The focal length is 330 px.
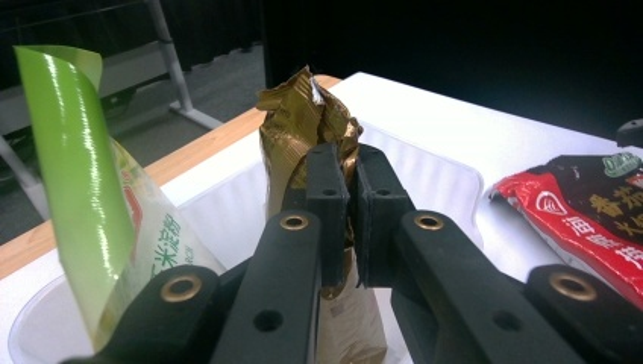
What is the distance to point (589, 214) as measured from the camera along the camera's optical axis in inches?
10.69

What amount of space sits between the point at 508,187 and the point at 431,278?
10.68 inches

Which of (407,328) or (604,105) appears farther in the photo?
(604,105)

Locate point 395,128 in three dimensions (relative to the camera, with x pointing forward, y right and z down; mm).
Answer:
(419, 96, -68)

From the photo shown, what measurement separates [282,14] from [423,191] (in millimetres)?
1296

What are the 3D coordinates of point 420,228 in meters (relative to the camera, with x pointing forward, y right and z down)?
(0.073, 0.023, 0.011)

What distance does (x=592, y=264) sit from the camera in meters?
0.232

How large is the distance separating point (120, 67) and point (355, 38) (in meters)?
1.041

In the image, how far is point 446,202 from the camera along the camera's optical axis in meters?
0.234

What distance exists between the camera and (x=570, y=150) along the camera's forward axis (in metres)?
0.373

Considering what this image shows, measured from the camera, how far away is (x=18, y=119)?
4.093 ft

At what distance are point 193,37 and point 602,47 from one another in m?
2.096

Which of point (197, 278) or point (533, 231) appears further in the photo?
point (533, 231)

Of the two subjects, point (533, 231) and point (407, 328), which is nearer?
point (407, 328)

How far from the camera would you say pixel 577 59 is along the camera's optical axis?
0.665 metres

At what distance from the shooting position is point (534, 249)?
0.897 ft

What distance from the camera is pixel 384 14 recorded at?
3.410ft

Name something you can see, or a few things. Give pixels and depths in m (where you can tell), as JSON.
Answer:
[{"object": "clear plastic tub", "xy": [443, 172]}, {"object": "gold-brown packet", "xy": [299, 126], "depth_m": 0.122}]
